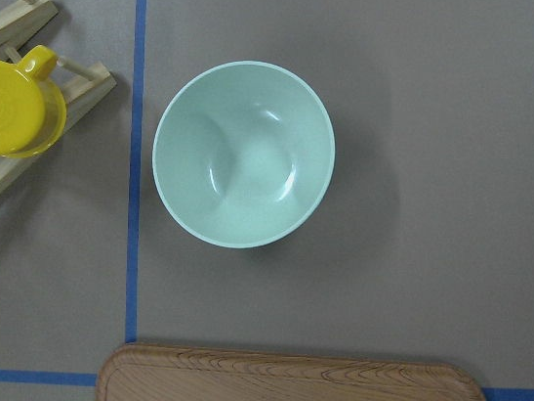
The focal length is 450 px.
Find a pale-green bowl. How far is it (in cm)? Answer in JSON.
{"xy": [244, 147], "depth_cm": 37.6}
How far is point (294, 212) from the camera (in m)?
0.334
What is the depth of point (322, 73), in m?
0.380
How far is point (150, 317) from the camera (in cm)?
37.6
